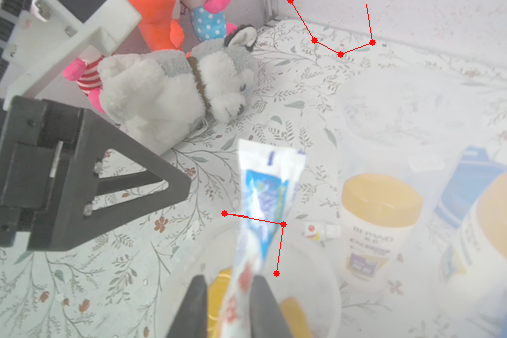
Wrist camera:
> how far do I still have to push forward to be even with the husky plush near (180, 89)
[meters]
0.298
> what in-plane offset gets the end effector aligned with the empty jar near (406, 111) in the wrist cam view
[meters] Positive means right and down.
0.118, -0.021
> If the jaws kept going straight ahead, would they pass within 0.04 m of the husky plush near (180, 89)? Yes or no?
no
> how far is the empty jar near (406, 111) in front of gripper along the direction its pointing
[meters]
0.109
